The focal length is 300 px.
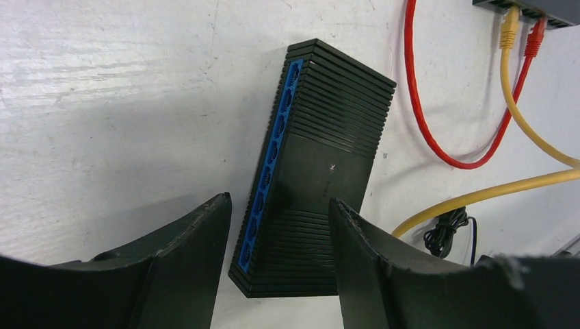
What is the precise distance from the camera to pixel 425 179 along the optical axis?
0.846ft

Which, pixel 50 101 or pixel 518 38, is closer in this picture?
pixel 50 101

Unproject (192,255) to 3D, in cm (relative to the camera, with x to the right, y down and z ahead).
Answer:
(-3.0, 2.8, 9.4)

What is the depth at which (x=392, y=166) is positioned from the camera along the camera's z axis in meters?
0.233

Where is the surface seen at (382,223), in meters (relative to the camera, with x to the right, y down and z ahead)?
(0.076, 0.044, 0.238)

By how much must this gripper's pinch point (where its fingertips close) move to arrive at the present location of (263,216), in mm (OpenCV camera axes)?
(-8, 8, 5)

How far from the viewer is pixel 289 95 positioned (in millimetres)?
163

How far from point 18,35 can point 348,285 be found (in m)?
0.154

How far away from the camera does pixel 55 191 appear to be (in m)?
0.127

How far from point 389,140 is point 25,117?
21.4 centimetres

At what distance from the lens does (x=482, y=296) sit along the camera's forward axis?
0.035 metres

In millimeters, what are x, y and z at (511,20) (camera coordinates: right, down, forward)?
(198, -130, 259)

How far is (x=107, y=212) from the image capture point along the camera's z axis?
139mm

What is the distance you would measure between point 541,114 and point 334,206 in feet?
1.232

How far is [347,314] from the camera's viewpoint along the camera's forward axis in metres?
0.099

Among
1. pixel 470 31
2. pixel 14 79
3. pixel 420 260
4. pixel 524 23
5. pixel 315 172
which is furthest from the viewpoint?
pixel 524 23

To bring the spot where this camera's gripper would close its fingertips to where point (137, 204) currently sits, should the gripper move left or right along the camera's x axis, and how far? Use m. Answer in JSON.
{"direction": "left", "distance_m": 0.069}

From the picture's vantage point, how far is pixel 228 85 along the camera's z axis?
0.158 m

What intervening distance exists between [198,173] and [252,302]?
91 mm

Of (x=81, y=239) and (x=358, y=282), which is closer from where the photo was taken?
(x=358, y=282)

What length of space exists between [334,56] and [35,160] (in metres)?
0.146

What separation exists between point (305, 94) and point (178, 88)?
63 millimetres

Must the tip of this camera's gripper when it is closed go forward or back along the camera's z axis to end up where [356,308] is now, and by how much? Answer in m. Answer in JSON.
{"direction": "back", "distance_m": 0.065}

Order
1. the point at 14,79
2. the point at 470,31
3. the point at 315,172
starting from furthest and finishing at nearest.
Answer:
the point at 470,31 → the point at 315,172 → the point at 14,79

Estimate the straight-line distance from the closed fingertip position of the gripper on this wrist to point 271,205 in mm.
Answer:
5

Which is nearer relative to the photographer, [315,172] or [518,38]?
[315,172]

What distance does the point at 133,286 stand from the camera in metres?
0.059
